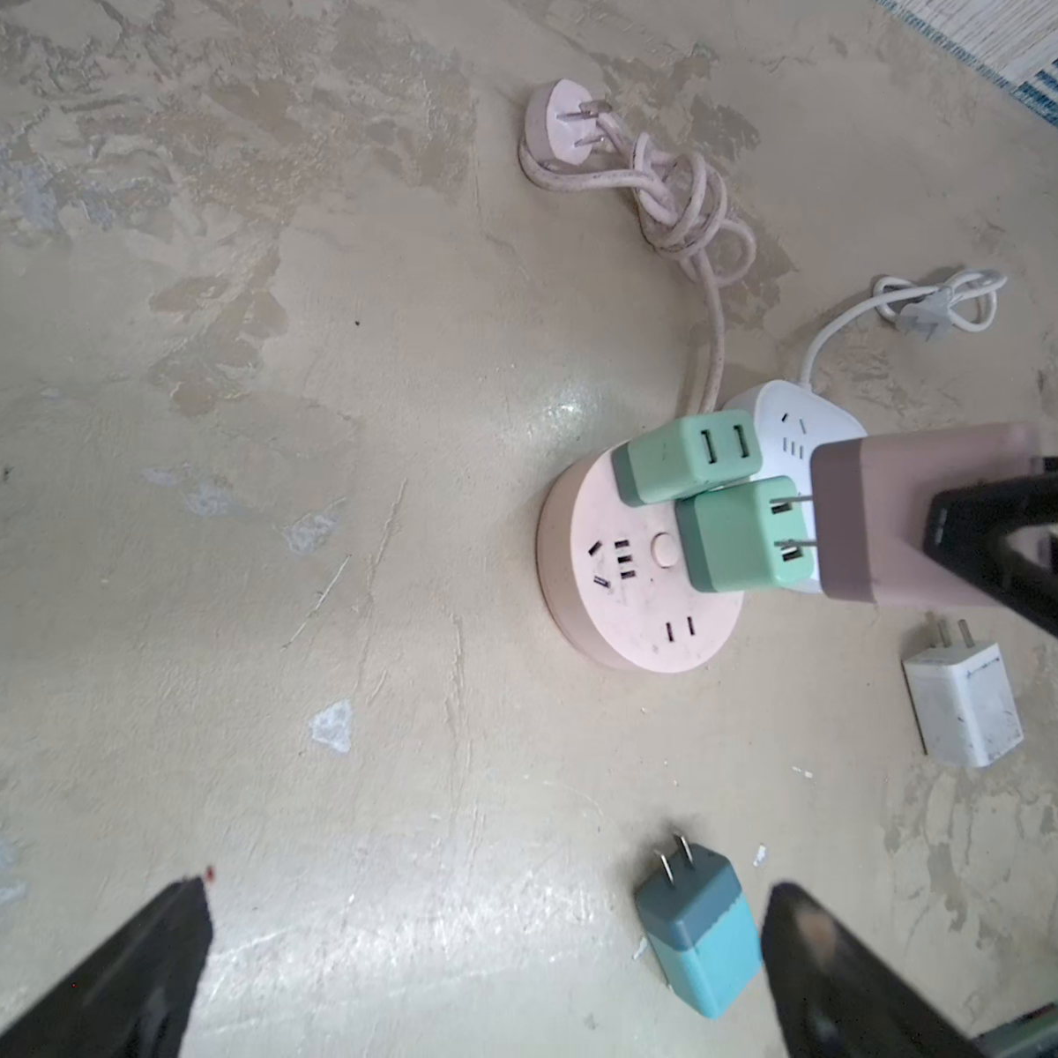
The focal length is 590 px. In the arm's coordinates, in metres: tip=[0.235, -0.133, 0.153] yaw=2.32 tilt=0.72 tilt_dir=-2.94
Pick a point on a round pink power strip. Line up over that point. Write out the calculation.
Round pink power strip: at (629, 611)
Going straight down, the gripper lands at: (322, 708)
Gap right in the picture: about 0.123 m
Gap up in the picture: about 0.032 m
Picture right, in the arm's axes = (cos(yaw), sin(yaw)) = (cos(2.32), sin(2.32)) = (-0.681, 0.732)
Picture up, in the arm's axes = (-sin(yaw), cos(yaw)) = (-0.732, -0.681)
Move = gap right * picture right + gap up * picture up = 0.123 * (-0.681, 0.732) + 0.032 * (-0.732, -0.681) = (-0.107, 0.068) m
New position = tip + move = (0.235, -0.133) + (-0.107, 0.068) = (0.128, -0.065) m
Length of the move = sqrt((-0.107)^2 + 0.068^2) = 0.127 m
Already lined up (within 0.02 m)? 0.127 >= 0.02, so no
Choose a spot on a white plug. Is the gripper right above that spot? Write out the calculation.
White plug: at (563, 134)
Going straight down, the gripper lands at: (322, 708)
Gap right in the picture: about 0.108 m
Gap up in the picture: about 0.250 m
Picture right, in the arm's axes = (cos(yaw), sin(yaw)) = (cos(2.32), sin(2.32)) = (-0.681, 0.732)
Picture up, in the arm's axes = (-sin(yaw), cos(yaw)) = (-0.732, -0.681)
Move = gap right * picture right + gap up * picture up = 0.108 * (-0.681, 0.732) + 0.250 * (-0.732, -0.681) = (-0.257, -0.091) m
New position = tip + move = (0.235, -0.133) + (-0.257, -0.091) = (-0.022, -0.224) m
Length of the move = sqrt((-0.257)^2 + (-0.091)^2) = 0.273 m
Lined up (within 0.02 m)? 0.273 >= 0.02, so no
